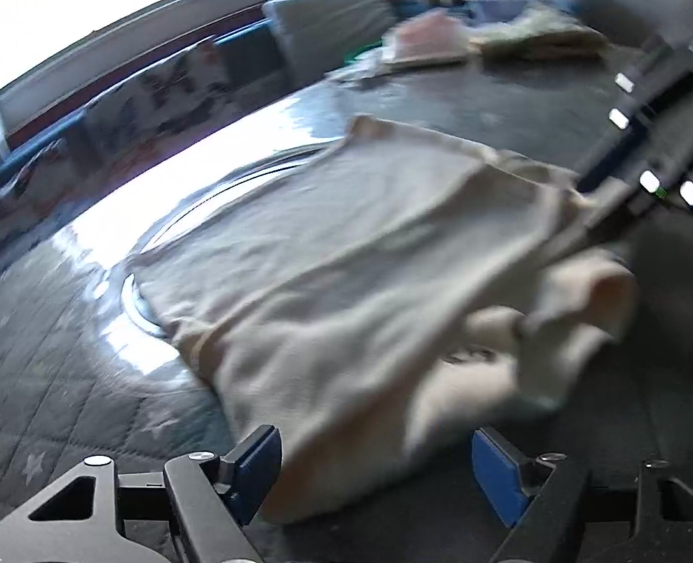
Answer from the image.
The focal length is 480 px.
- I wonder if the cream knit garment near (350, 268) is further away from the camera than the point near (133, 121). Return JSON.
- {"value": false}
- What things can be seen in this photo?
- There is a cream cloth item on a shiny dark table, black gripper parts with some blue pads, patterned fabric behind the table, and a pile of pinkish and pale items at the far side.
- How far from the camera would you say the spot at pixel (214, 544) is? Measure in inches. Return JSON.
- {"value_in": 2.6}
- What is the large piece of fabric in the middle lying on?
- It is lying on a dark table surface with a quilted, star-patterned covering.
- Is the camera closer to the spot at pixel (336, 327) than to the round metal-rimmed inset near (222, 191)? Return JSON.
- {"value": true}
- Checking: how far is the spot at pixel (91, 231) from my camera right now? Measure in inches. Return JSON.
- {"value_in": 20.6}
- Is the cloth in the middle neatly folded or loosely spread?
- It is loosely spread, with creases and a bunched-up part on the right.
